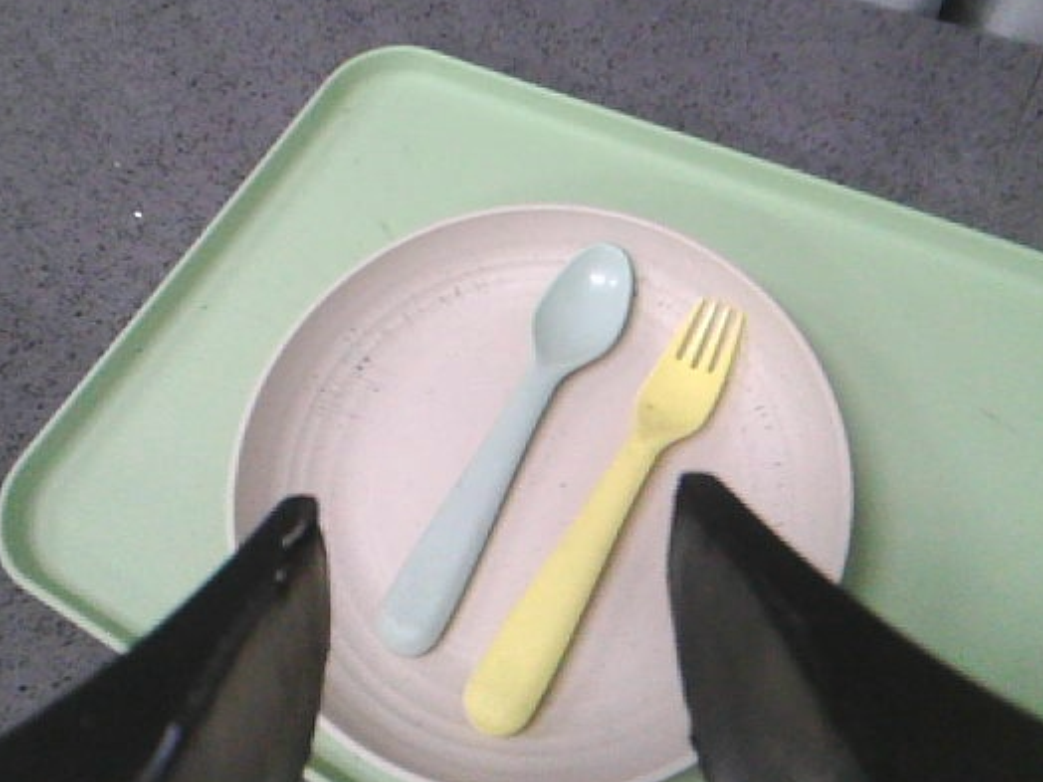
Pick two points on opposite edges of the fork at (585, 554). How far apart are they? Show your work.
Actual span ≈ 16.8 cm
Edge pixels: (482, 733), (731, 304)
Span in the image = √((731 − 482)² + (733 − 304)²) = 496 px
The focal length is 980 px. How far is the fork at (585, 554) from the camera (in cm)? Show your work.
Distance from the camera = focal length × actual span ÷ span in the image = 980 × 16.8 ÷ 496 = 33.2 cm
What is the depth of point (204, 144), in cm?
44.1
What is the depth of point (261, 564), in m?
0.094
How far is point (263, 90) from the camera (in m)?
0.453
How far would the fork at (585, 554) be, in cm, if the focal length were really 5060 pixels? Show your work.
Distance from the camera = focal length × actual span ÷ span in the image = 5060 × 16.8 ÷ 496 = 171.4 cm
